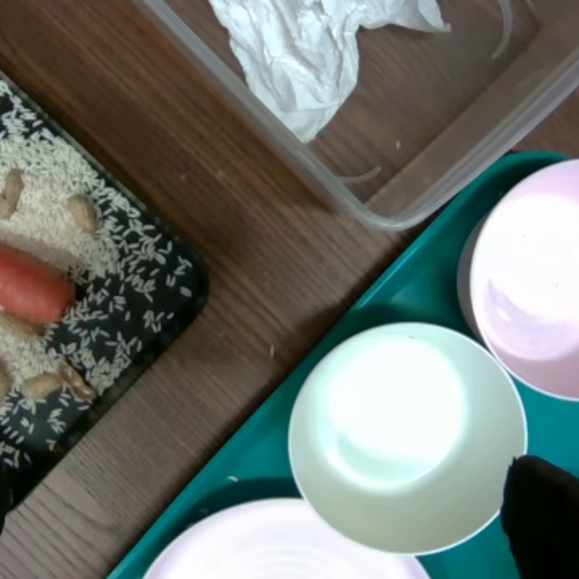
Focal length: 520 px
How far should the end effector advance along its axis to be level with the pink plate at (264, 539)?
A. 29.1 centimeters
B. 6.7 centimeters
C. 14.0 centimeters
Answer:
C. 14.0 centimeters
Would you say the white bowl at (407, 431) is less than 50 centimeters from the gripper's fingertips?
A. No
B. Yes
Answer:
B. Yes
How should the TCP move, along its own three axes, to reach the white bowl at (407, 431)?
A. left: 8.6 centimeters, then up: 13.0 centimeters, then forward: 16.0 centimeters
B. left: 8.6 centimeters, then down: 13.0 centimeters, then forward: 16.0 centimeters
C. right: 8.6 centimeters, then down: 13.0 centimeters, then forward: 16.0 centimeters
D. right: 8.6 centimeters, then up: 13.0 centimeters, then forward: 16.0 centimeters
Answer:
C. right: 8.6 centimeters, then down: 13.0 centimeters, then forward: 16.0 centimeters
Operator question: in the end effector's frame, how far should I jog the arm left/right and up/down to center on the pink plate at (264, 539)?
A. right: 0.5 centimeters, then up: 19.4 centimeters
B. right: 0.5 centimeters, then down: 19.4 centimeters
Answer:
B. right: 0.5 centimeters, then down: 19.4 centimeters
